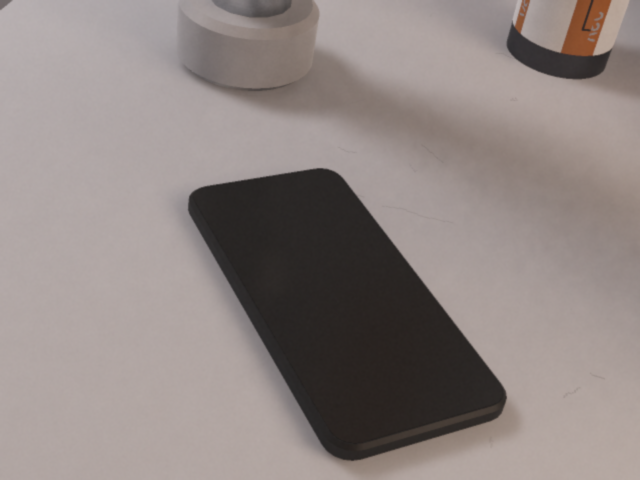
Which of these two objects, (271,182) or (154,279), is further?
(271,182)

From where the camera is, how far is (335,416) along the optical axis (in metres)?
0.350

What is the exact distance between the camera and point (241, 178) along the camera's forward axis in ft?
1.515

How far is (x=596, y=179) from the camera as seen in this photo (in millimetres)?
502

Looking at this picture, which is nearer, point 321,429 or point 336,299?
point 321,429

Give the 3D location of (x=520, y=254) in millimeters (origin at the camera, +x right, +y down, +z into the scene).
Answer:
(87, 6, 447)

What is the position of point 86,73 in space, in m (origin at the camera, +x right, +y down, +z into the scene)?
(-0.115, -0.082, 0.512)

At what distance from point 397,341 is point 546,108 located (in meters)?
0.218

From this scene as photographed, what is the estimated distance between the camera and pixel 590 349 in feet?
1.333

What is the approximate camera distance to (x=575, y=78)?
57.8 cm

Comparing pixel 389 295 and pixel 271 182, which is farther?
pixel 271 182

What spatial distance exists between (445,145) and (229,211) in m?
0.131

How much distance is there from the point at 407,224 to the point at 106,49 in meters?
0.191

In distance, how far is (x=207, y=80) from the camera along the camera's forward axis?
520 millimetres

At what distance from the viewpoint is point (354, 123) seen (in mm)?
511

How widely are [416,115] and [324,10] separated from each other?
4.47 inches

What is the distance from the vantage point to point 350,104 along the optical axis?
0.524 meters
